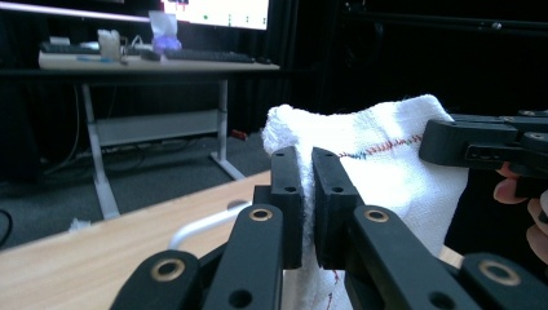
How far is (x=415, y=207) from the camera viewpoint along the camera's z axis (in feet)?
0.460

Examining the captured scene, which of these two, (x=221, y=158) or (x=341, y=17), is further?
(x=221, y=158)

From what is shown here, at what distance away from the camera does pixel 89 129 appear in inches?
56.11

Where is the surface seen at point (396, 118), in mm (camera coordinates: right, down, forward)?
(66, -20, 153)

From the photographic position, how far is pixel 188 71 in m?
1.118

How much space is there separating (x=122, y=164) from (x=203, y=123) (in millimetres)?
600

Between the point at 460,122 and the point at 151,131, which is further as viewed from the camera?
the point at 151,131

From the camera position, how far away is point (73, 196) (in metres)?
1.489

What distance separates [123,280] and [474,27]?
3.988 ft

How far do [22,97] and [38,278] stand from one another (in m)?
1.191

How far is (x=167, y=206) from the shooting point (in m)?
0.517

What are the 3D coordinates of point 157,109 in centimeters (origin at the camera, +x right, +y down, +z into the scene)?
(-79.9, -31.5, 190.5)

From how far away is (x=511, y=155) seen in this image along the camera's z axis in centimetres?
13.9

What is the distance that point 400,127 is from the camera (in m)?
0.152

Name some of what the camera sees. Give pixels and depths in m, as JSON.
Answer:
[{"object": "white bent bar", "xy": [202, 224], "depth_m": 0.479}]

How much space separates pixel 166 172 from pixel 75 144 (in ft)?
1.759

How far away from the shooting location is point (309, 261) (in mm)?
91
